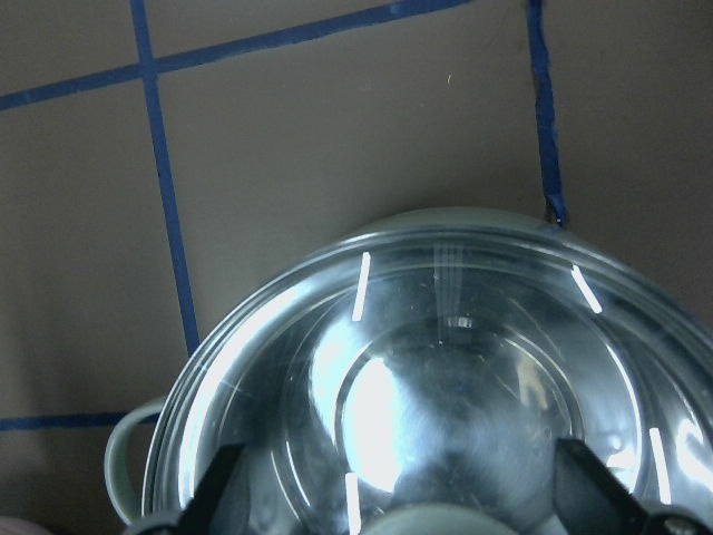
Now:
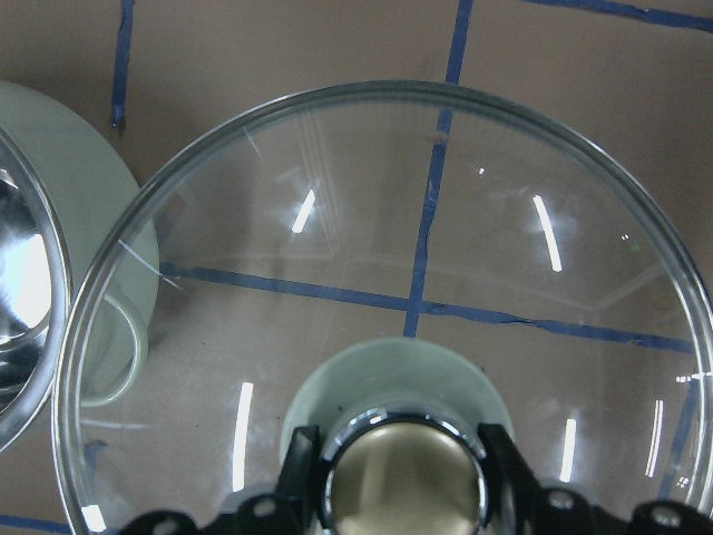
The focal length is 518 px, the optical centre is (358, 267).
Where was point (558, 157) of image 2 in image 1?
out of view
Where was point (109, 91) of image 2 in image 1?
[538, 182]
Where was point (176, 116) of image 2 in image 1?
[635, 186]
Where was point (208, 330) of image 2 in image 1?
out of view
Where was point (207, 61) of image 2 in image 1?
[665, 104]
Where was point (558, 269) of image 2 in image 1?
out of view
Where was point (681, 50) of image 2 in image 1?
out of view
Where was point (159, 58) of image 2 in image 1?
[597, 121]
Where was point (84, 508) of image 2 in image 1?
out of view
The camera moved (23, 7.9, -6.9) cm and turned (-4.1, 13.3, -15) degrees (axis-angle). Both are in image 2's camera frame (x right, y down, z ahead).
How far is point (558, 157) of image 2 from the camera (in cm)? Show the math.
In image 1: out of view, so can't triangulate
Estimated depth ≈ 19.4 cm
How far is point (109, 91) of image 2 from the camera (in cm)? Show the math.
In image 1: (538, 182)
Lens distortion: small
Without the rotation = (538, 182) rotated by (4.1, -13.3, 15) degrees = (433, 182)
Disparity in x = 433 − 109 = 324 px
Pixels from centre = 433 − 358 = 75 px
Depth = (focal length × move right − pixels from centre × move ahead) / disparity = (518 × 23 − 75 × (-6.9)) / 324 = (11914 − (-517.5)) / 324 = 12431.5 / 324 = 38.4 cm
